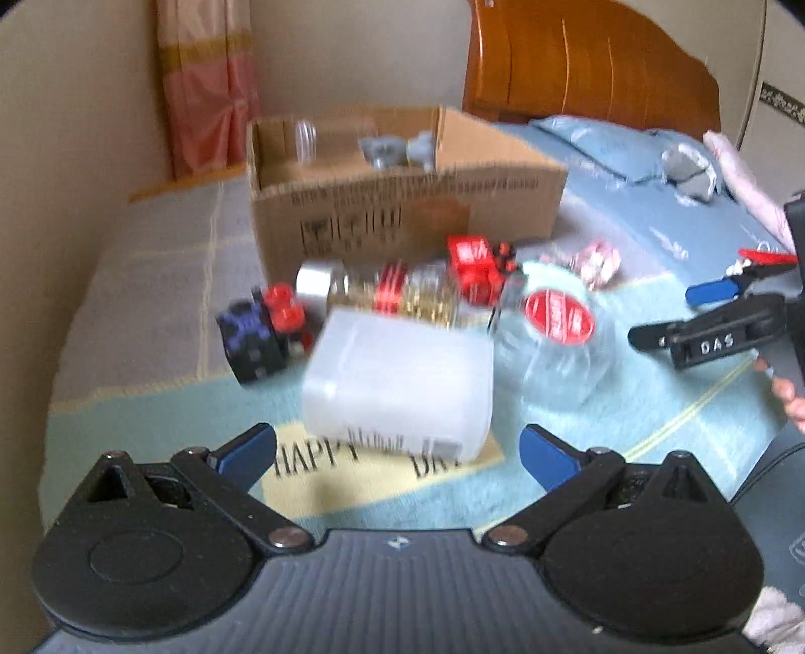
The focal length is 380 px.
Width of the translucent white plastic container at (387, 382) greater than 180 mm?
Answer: no
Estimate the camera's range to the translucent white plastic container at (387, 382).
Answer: approximately 0.158 m
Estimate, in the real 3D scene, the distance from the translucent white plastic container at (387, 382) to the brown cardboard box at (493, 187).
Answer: approximately 0.177 m
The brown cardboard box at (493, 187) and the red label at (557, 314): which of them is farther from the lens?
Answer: the brown cardboard box
